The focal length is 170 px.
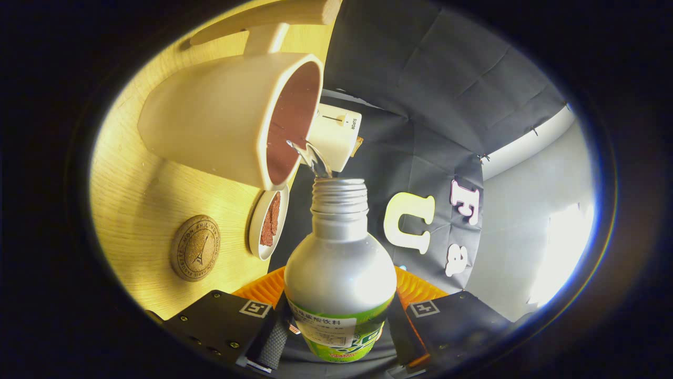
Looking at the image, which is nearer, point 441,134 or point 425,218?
point 425,218

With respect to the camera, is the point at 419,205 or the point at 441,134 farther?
the point at 441,134

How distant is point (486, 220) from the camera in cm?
183.7

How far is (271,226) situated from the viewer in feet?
1.185

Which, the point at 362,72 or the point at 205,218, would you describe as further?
the point at 362,72

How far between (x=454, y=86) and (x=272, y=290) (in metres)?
1.194

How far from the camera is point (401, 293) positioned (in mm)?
84

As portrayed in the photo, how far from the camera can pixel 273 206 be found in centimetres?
36.5

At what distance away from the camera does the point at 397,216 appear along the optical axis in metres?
0.775

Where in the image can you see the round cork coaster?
(195, 248)

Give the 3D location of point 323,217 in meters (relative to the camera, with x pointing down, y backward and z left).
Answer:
(0.012, -0.083, 0.008)

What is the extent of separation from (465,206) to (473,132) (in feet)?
2.184

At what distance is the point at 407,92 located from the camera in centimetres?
77.0

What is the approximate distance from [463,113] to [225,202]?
1.327m

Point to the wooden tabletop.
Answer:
(136, 200)

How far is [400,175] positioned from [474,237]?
0.813 meters

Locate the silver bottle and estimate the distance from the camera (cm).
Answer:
(339, 263), 7.6 cm

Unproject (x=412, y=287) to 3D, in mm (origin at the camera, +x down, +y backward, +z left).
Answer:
(67, -89, -46)

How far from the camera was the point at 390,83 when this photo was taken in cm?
73.5

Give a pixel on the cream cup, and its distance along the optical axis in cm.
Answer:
(231,118), 4.6 cm

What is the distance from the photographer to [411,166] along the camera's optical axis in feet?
2.870
